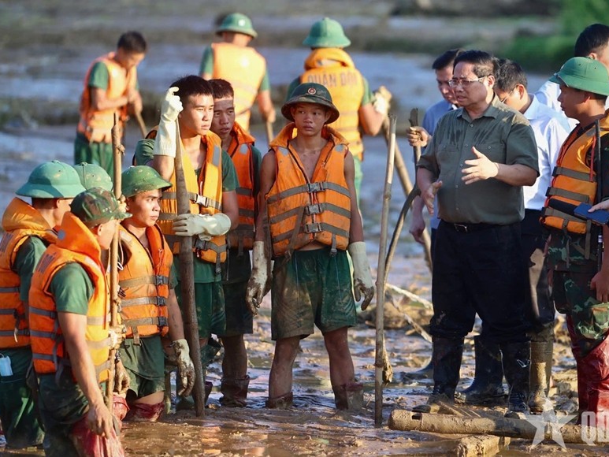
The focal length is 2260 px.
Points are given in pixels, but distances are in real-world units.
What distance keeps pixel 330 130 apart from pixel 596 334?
2.39m

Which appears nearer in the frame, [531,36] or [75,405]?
[75,405]

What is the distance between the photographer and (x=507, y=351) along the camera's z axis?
14.3m

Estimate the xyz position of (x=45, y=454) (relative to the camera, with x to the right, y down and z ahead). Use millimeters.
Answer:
(-1309, 1140, 11406)

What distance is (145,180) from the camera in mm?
12568

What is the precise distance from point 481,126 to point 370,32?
64.6m

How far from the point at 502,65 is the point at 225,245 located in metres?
2.33

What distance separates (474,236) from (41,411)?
12.8 feet

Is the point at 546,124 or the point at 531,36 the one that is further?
the point at 531,36

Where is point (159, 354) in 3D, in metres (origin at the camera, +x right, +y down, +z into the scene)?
(-0.82, 0.72, 12.84)

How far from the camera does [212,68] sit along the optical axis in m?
20.5

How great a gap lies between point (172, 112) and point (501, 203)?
2.28 meters

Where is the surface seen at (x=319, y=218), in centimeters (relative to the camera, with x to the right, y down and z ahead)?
(9, -6, 1373)

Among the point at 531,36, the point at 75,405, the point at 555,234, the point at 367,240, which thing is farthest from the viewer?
the point at 531,36

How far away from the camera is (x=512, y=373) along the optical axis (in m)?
14.3

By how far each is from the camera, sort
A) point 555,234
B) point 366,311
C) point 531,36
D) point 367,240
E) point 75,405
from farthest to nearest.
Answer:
point 531,36 → point 367,240 → point 366,311 → point 555,234 → point 75,405

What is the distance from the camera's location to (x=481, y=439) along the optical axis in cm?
1210

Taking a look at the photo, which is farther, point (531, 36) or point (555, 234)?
point (531, 36)

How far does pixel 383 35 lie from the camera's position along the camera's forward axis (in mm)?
76361

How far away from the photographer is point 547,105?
614 inches

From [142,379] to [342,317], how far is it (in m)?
1.70

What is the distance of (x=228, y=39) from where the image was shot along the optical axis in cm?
2104

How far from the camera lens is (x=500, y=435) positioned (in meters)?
12.6
